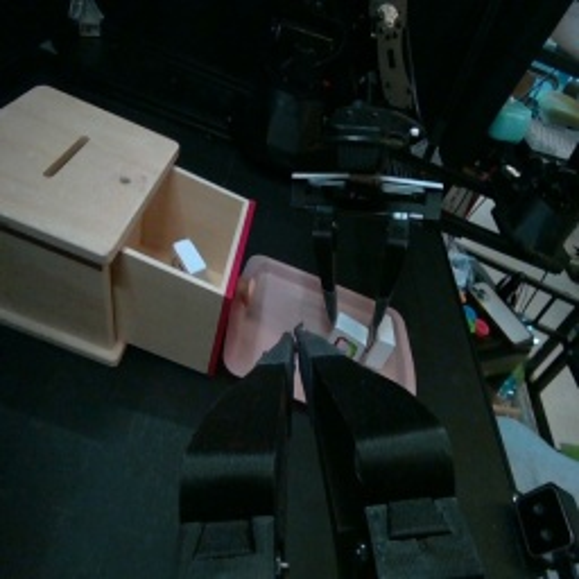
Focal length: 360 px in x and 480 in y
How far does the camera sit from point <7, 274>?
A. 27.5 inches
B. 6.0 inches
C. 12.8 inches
C
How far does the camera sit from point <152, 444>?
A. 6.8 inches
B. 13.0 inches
B
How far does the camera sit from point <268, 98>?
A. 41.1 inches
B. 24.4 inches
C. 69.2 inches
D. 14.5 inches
B
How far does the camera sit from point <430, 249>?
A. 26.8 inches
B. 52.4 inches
A
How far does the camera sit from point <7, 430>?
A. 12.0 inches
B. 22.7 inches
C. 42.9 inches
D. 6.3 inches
A
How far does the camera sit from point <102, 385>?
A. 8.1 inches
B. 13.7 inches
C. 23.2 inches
B
